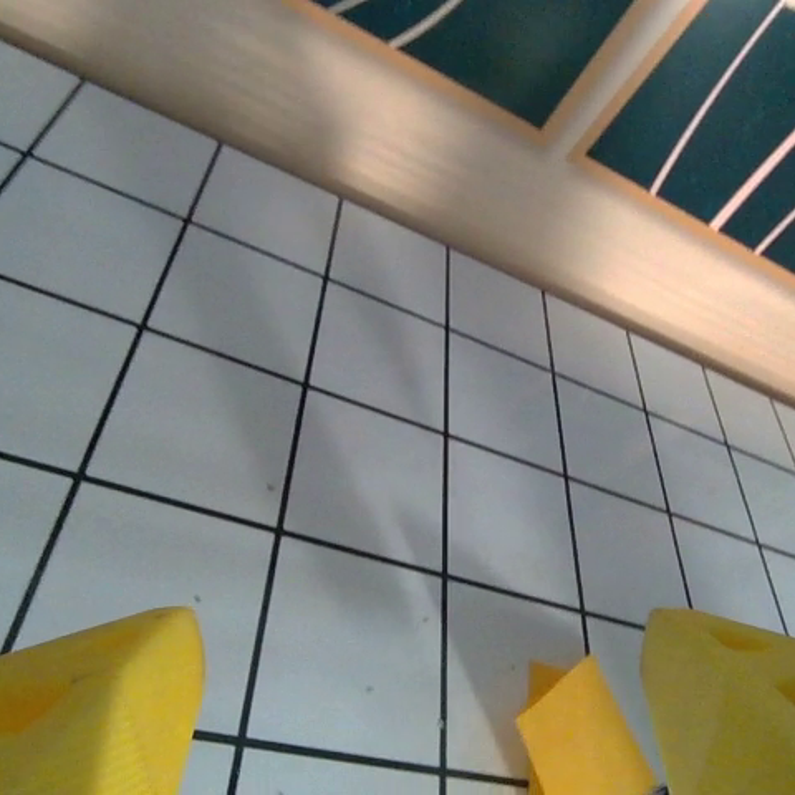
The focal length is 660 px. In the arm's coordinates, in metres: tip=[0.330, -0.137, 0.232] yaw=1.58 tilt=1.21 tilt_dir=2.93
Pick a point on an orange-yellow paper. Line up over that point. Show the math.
Orange-yellow paper: pixel (573, 729)
Going straight down, the gripper lands: below the image
Offset right in the image ≈ 0.207 m
Offset up in the image ≈ 0.052 m
Image right, in the arm's axes = (cos(yaw), sin(yaw)) = (cos(1.58), sin(1.58)) = (-0.009, 1.000)
Image up, in the arm's axes = (-sin(yaw), cos(yaw)) = (-1.000, -0.009)
Move = offset right × image right + offset up × image up = 0.207 × (-0.009, 1.000) + 0.052 × (-1.000, -0.009) = (-0.054, 0.207) m
New position = tip + move = (0.330, -0.137) + (-0.054, 0.207) = (0.276, 0.070) m
Length of the move = √((-0.054)² + 0.207²) = 0.214 m
Already lined up (within 0.02 m)? 0.214 ≥ 0.02, so no
